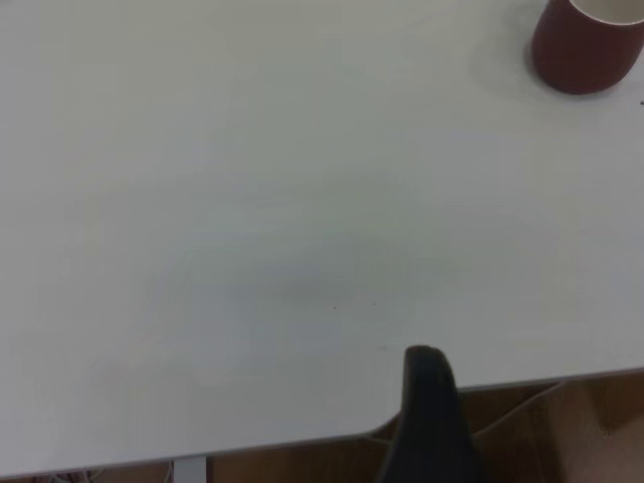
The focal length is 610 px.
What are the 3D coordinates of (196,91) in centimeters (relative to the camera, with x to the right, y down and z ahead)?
(-12.3, -14.7, 57.6)

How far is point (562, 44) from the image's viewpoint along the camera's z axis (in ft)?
1.748

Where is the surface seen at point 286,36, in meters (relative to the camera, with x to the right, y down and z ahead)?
(-0.042, -0.208, 0.606)

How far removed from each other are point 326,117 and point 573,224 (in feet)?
0.767

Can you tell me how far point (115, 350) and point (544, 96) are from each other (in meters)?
0.436

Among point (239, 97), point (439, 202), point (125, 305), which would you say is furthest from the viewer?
point (239, 97)

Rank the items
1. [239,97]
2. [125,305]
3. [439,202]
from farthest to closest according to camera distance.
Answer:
[239,97] > [439,202] > [125,305]

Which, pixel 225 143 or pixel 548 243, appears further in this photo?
pixel 225 143

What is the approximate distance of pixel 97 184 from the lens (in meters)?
0.533

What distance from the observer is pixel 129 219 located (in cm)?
51.8

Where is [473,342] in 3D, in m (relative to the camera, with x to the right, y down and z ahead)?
(0.111, 0.072, 0.474)

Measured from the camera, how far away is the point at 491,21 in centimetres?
61.7

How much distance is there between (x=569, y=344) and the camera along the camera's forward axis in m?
0.474

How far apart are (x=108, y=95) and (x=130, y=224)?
5.51 inches

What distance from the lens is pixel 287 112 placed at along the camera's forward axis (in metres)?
0.567

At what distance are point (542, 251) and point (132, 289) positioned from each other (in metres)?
0.333

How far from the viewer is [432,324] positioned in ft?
1.574

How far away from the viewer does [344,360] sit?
468 mm

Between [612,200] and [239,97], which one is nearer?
[612,200]

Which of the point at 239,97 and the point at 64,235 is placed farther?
the point at 239,97

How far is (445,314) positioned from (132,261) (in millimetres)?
255

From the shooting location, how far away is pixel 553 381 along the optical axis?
466 millimetres

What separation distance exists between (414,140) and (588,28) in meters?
0.163
